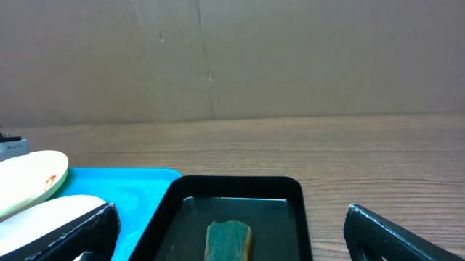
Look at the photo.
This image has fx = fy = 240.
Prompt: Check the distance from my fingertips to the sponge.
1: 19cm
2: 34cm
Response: 1

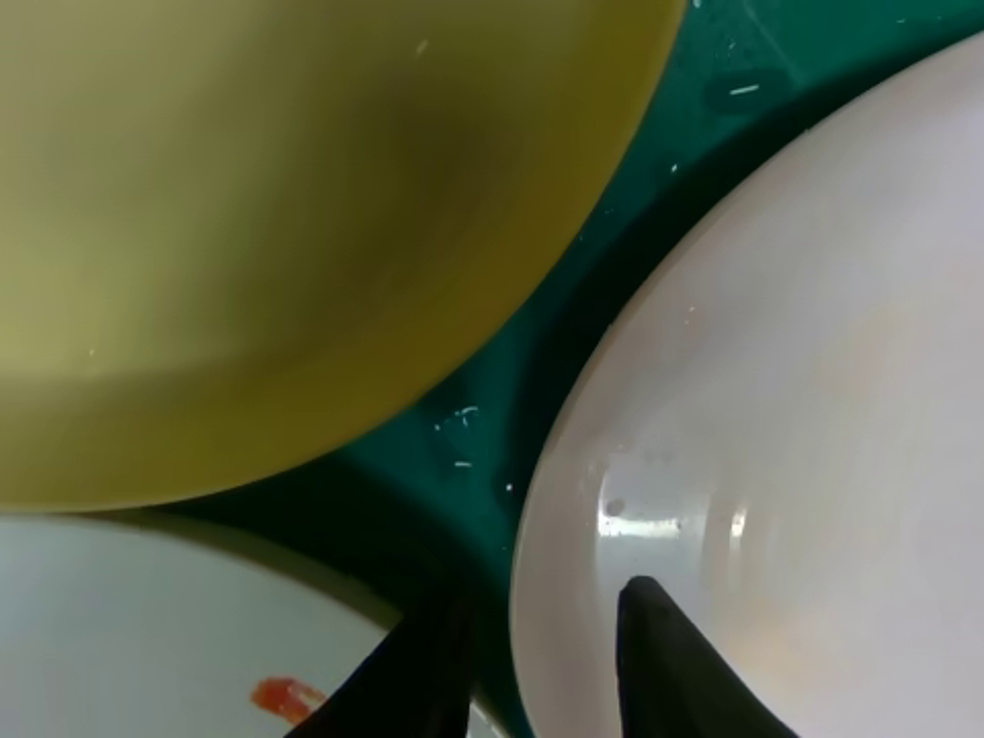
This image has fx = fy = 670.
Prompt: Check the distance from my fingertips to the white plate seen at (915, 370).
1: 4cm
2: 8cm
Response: 2

